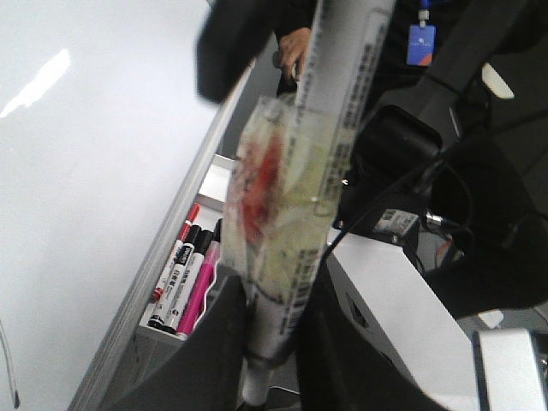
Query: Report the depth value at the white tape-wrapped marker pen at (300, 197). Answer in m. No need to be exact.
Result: ~0.09 m
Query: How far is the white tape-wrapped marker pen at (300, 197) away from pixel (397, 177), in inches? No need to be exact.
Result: ~15 in
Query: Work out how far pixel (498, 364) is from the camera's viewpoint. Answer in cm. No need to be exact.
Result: ~19 cm
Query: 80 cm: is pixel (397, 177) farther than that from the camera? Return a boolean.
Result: false
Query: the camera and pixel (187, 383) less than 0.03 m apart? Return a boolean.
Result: false
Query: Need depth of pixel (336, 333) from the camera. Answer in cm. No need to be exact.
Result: ~8 cm
